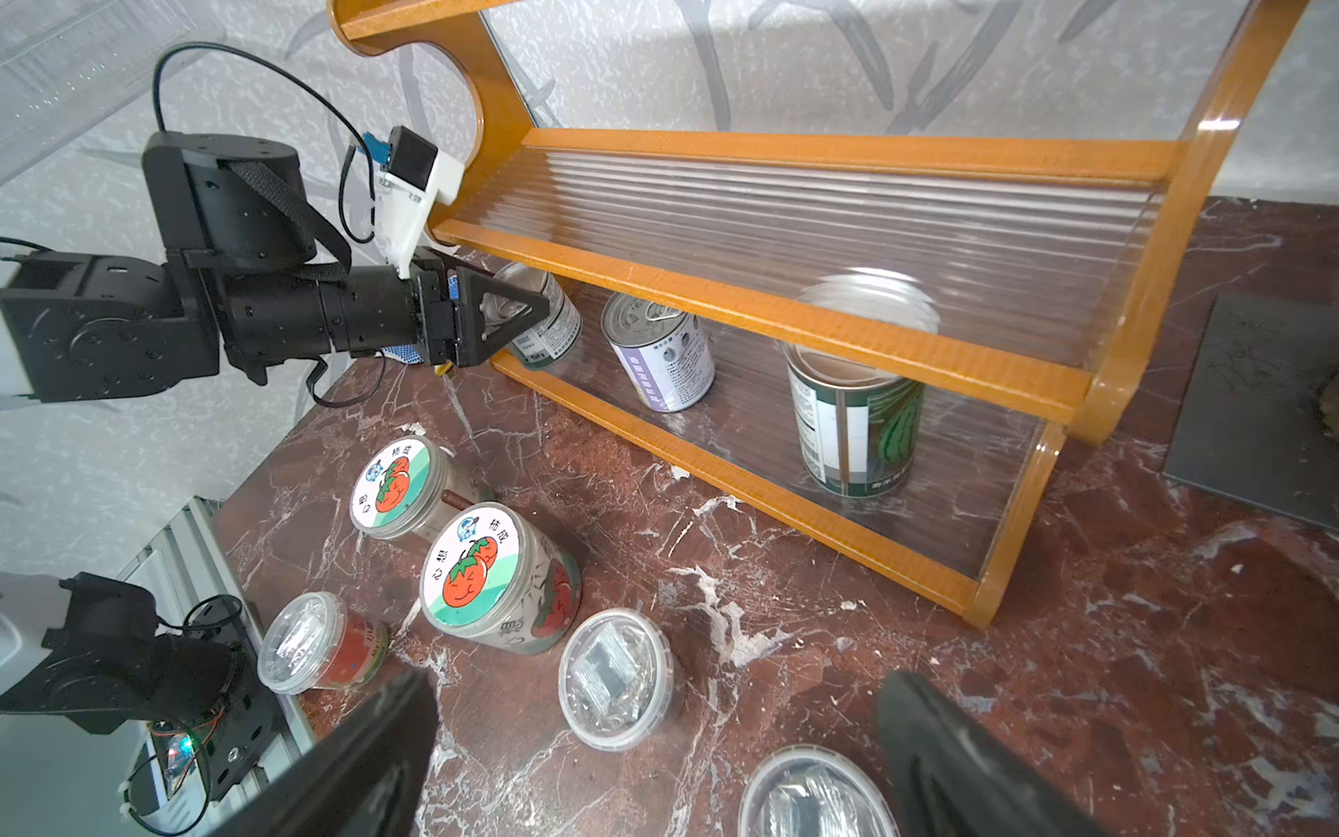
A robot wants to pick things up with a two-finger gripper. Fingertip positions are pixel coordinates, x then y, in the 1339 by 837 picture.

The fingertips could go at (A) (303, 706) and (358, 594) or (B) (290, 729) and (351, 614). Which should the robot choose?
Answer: A

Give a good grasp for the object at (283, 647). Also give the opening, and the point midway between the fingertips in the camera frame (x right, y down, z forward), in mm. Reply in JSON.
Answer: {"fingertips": [[299, 711], [354, 588]], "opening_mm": 89, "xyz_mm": [-269, 173, 389]}

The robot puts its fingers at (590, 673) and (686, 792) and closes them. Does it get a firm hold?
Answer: No

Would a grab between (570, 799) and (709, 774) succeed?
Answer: No

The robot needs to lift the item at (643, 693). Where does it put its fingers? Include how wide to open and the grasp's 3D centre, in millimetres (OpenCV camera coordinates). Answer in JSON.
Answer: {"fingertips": [[610, 771], [652, 604]], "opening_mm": 90, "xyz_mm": [-14, 153, 296]}

